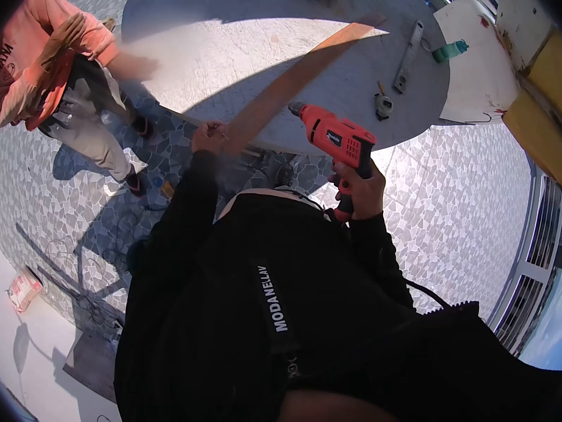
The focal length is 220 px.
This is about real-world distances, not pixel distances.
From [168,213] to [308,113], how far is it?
1.126ft

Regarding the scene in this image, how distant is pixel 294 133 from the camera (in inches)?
24.02

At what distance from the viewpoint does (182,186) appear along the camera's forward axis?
42.9 cm

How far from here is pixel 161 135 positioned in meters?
1.171

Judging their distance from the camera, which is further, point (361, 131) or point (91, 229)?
point (91, 229)

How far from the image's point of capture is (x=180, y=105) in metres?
0.534

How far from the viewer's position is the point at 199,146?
1.534ft

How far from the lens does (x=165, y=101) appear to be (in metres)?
0.525

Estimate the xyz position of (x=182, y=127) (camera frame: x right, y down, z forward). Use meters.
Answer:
(-0.618, -0.525, 1.199)

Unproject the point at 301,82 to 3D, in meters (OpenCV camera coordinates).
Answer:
(0.063, -0.392, 0.581)

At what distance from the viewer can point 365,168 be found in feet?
1.158

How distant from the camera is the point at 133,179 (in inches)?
46.16

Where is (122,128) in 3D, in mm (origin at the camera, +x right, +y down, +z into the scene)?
(-1064, -557, 1098)

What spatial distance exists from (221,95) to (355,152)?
1.456ft

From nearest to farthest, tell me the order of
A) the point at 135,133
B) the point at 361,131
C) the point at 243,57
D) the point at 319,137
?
the point at 361,131
the point at 319,137
the point at 243,57
the point at 135,133

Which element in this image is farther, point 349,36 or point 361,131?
point 349,36

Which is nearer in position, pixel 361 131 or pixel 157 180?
pixel 361 131

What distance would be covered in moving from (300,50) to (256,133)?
1.078 feet

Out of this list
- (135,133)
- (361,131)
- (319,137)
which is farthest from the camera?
(135,133)

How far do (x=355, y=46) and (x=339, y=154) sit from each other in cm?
58.7

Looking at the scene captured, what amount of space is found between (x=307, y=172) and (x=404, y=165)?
0.840 meters

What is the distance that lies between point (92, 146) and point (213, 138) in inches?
27.89

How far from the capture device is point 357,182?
342 millimetres
